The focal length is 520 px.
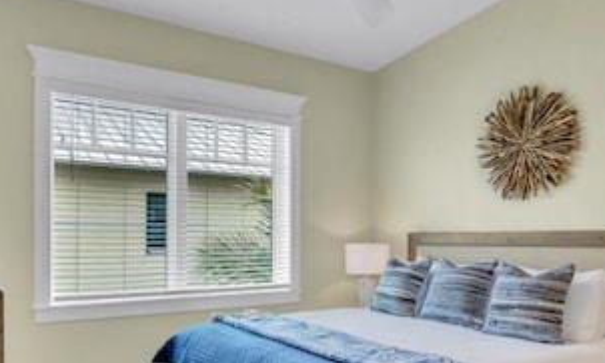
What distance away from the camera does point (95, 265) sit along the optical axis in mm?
3527

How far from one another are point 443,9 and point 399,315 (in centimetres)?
218

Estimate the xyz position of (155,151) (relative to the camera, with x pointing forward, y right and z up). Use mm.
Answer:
(3830, -1050, 196)

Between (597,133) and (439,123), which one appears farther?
(439,123)

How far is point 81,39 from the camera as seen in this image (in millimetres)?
3620

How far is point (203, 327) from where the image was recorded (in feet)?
9.41

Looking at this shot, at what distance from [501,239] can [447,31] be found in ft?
5.64

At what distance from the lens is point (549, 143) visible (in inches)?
131

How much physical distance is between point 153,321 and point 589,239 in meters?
2.91

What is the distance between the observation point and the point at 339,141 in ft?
15.7

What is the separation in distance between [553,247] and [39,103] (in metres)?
3.37

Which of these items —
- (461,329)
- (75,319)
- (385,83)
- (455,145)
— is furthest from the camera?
(385,83)

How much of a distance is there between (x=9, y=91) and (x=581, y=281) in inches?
139

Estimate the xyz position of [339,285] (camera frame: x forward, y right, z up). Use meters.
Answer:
(4.64, 0.34, -0.95)

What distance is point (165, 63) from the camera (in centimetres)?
391

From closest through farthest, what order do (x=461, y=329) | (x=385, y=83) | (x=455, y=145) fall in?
1. (x=461, y=329)
2. (x=455, y=145)
3. (x=385, y=83)

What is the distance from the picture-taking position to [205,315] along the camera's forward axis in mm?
3880

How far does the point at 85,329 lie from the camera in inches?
134

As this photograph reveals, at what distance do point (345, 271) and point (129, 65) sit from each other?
2402 millimetres

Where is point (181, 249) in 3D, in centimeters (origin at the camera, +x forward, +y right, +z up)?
(387, -89, -52)

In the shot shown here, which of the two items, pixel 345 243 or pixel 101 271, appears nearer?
pixel 101 271

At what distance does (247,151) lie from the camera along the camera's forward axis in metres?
4.26

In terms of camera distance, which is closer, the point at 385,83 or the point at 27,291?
the point at 27,291
